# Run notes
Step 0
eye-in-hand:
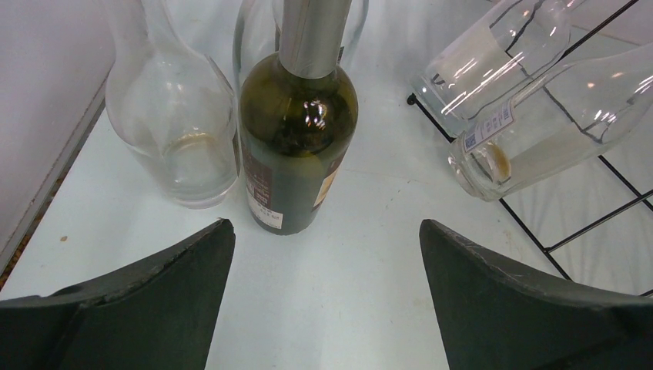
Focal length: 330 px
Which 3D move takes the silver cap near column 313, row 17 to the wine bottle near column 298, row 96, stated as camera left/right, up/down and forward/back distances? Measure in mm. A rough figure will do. Left: 10 mm; down: 19 mm; forward: 42 mm
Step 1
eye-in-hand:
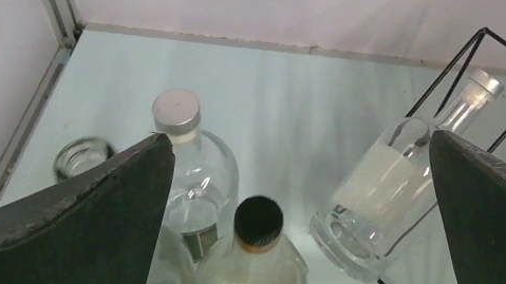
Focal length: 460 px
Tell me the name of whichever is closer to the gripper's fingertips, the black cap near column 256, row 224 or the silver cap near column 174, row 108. The black cap
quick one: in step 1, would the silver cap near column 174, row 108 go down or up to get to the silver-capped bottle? Down
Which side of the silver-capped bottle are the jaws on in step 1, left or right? Left
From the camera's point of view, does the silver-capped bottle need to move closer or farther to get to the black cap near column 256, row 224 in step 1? Closer
